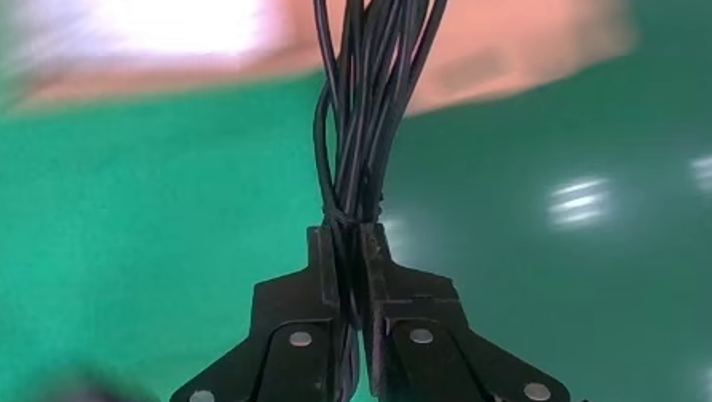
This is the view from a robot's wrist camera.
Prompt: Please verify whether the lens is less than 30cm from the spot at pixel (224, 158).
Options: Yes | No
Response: No

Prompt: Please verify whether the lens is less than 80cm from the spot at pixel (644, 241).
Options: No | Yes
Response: Yes

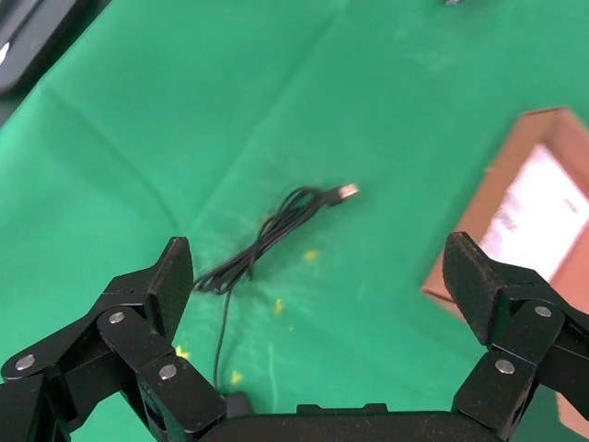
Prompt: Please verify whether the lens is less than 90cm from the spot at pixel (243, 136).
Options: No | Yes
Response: Yes

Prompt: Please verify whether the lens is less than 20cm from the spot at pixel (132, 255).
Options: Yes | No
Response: No

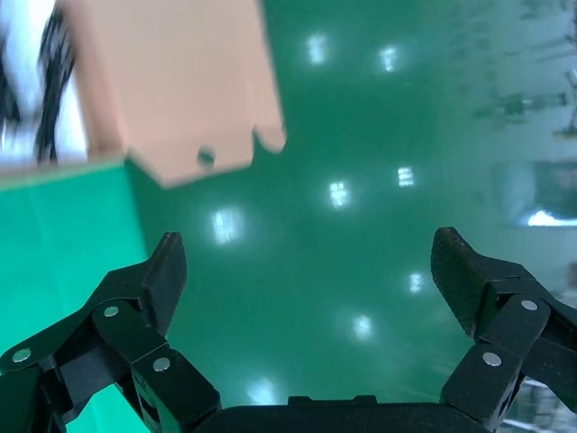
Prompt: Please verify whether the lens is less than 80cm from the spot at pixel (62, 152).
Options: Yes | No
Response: Yes

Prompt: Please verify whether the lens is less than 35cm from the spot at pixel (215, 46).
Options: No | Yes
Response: No

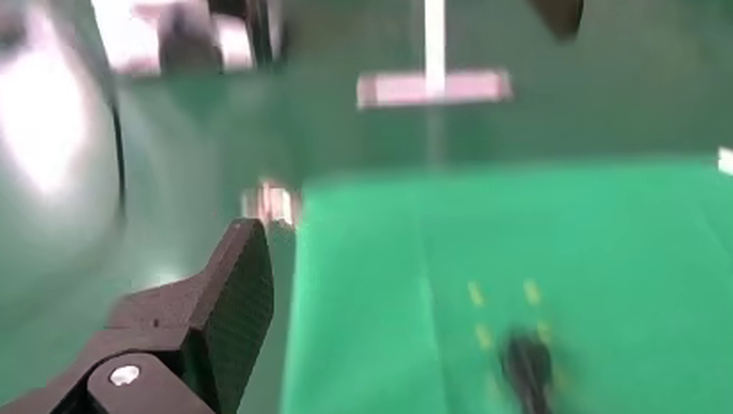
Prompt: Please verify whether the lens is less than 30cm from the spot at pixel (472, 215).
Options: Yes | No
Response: No

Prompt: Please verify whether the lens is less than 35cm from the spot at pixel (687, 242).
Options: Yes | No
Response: No

